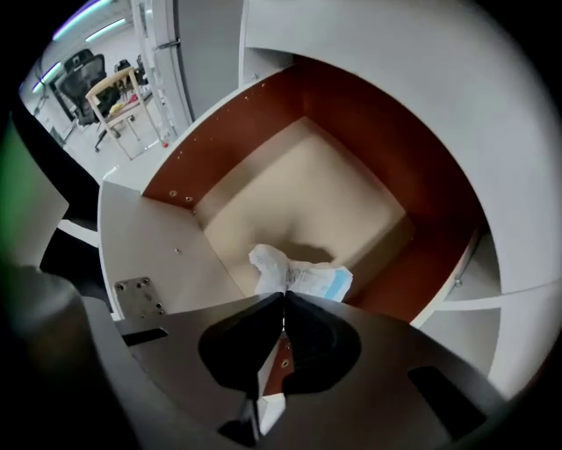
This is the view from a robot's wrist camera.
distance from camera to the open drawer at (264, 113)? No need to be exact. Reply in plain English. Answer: Close to 19 centimeters.
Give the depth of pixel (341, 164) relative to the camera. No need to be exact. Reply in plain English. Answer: The camera is 23 centimeters from pixel (341, 164).
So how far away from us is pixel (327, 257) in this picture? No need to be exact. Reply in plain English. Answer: That's 22 centimeters.
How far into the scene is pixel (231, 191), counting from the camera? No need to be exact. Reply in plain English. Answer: That's 26 centimeters.
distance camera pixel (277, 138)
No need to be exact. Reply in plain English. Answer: 25 centimeters or so.
